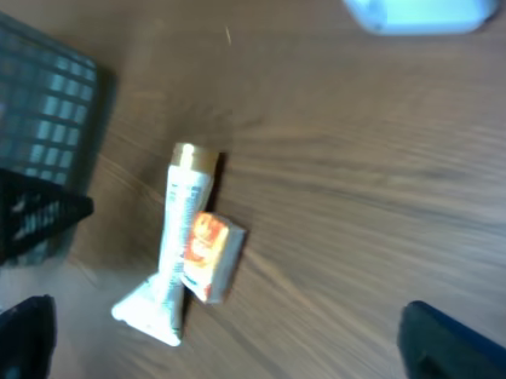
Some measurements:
**If you stood in front of the camera looking at it, would the basket at x=51, y=109 be on your left?**
no

**In a list sorted by increasing x-coordinate, would an object exactly at the image centre come before or after the tube?**
after

